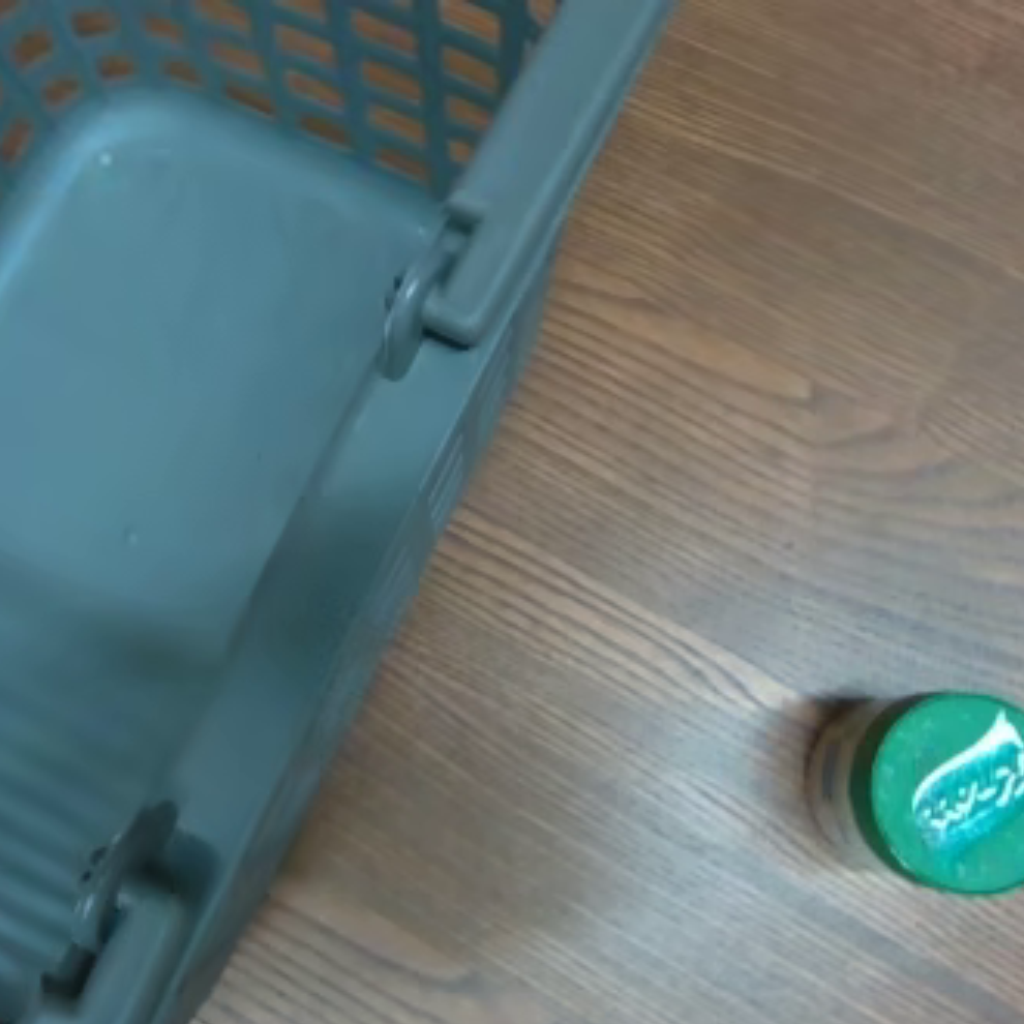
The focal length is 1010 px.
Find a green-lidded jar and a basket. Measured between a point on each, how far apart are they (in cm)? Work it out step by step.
Green-lidded jar: at (935, 764), depth ≈ 32.6 cm
Basket: at (38, 283), depth ≈ 44.4 cm
Gap across the image ≈ 39.6 cm
Depth gap = 44.4 - 32.6 = 11.8 cm
Total distance = sqrt(gap across the image^2 + depth gap^2) = sqrt(39.6^2 + 11.8^2) = 41.3 cm
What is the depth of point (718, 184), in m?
0.457
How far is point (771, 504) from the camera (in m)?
0.430
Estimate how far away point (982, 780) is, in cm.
32.5
